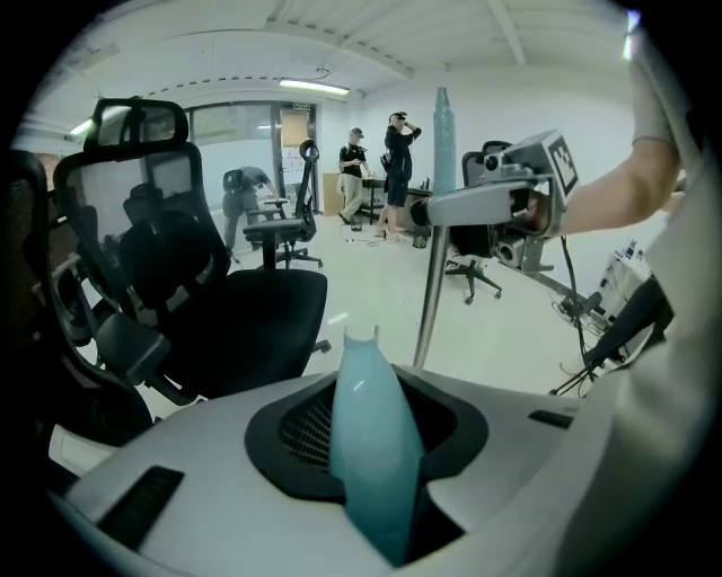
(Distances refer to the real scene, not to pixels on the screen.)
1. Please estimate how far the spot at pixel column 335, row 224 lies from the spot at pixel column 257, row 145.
Close to 2371 millimetres.
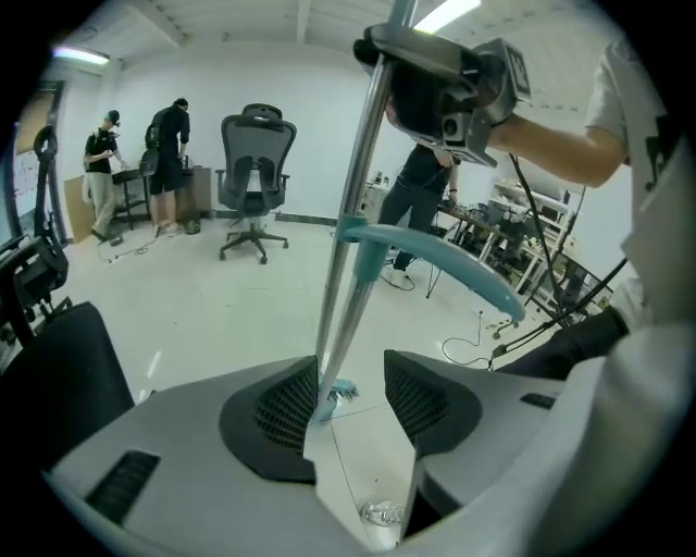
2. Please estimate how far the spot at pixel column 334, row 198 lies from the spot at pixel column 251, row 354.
Close to 2412 millimetres.
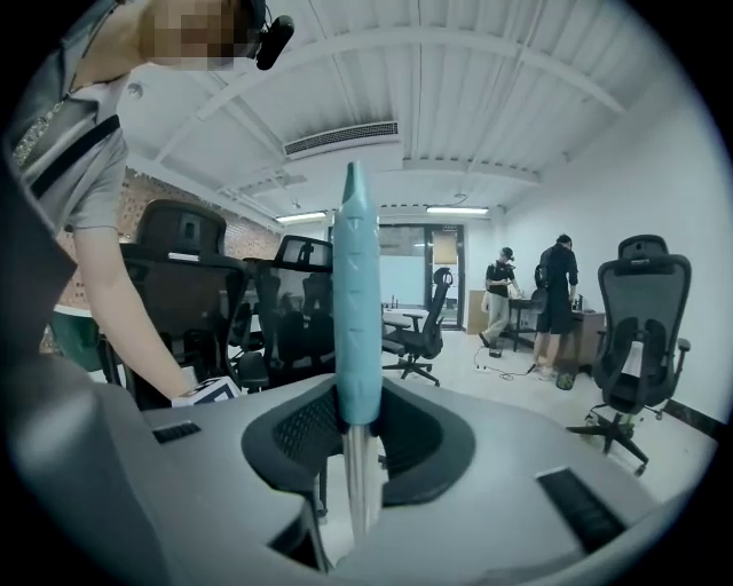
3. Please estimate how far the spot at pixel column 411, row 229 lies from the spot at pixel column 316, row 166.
Close to 2850 millimetres.
